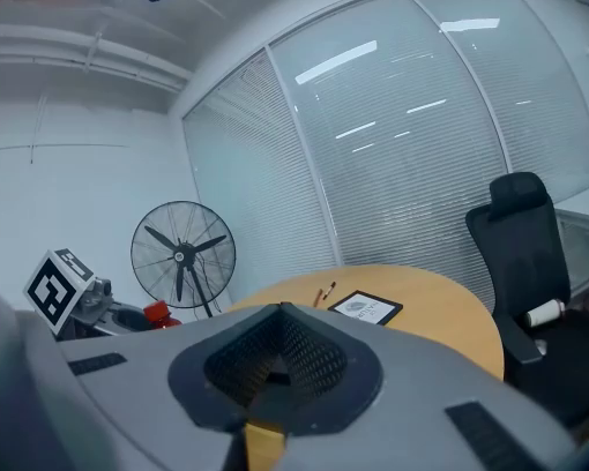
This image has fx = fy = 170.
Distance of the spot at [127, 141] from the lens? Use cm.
Maybe 103.9 cm.
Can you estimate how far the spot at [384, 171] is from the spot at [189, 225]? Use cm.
125.4 cm
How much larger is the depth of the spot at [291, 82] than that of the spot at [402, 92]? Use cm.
20.6 cm behind.
